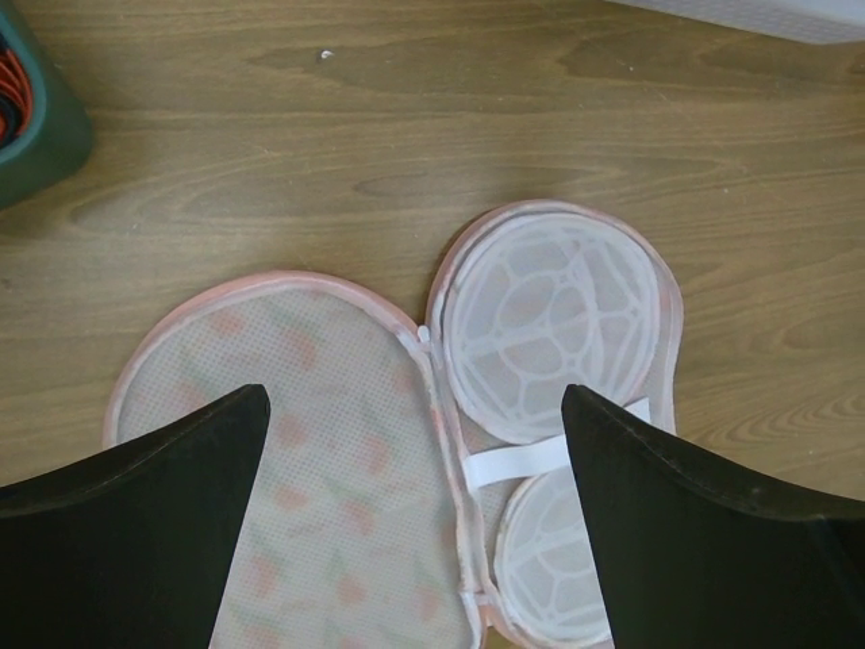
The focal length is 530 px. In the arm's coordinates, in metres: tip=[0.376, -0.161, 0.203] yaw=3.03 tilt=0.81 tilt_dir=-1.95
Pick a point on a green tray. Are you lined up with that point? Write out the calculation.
Green tray: at (52, 149)
Spot straight below the gripper: (343, 332)
Gap right in the picture: about -0.130 m
Gap up in the picture: about 0.089 m
Picture right, in the arm's axes = (cos(yaw), sin(yaw)) = (cos(3.03), sin(3.03)) = (-0.994, 0.111)
Picture up, in the arm's axes = (-sin(yaw), cos(yaw)) = (-0.111, -0.994)
Move = gap right * picture right + gap up * picture up = -0.130 * (-0.994, 0.111) + 0.089 * (-0.111, -0.994) = (0.119, -0.103) m
Goal = tip + move = (0.376, -0.161) + (0.119, -0.103) = (0.495, -0.264) m
Length of the move = sqrt(0.119^2 + (-0.103)^2) = 0.157 m
Lined up (within 0.02 m)? 0.157 >= 0.02, so no
